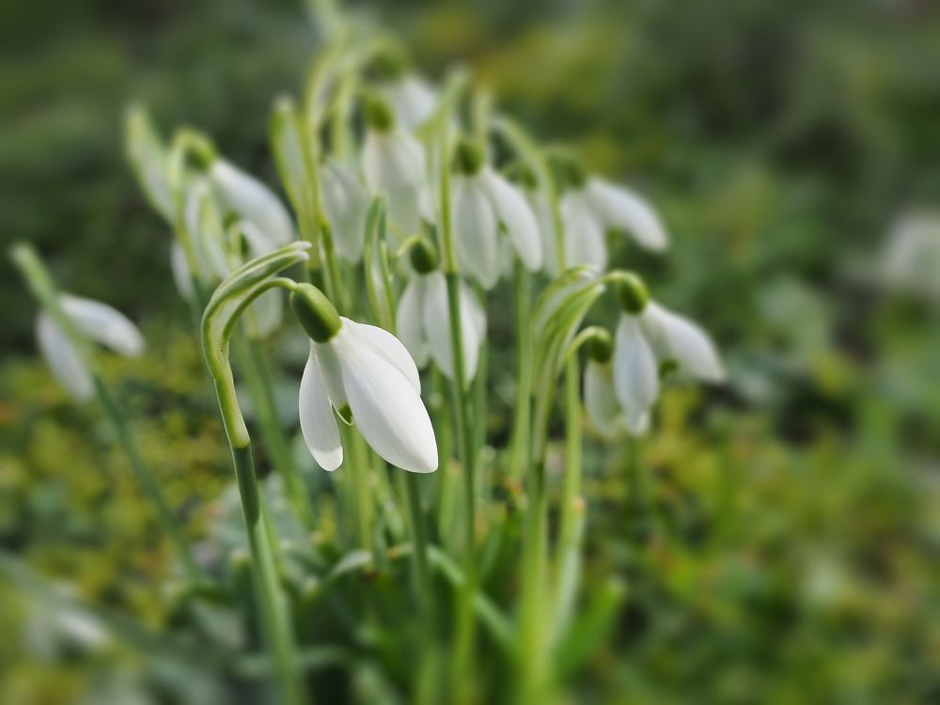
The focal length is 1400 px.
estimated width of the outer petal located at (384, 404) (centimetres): 0.8
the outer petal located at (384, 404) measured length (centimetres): 2.1
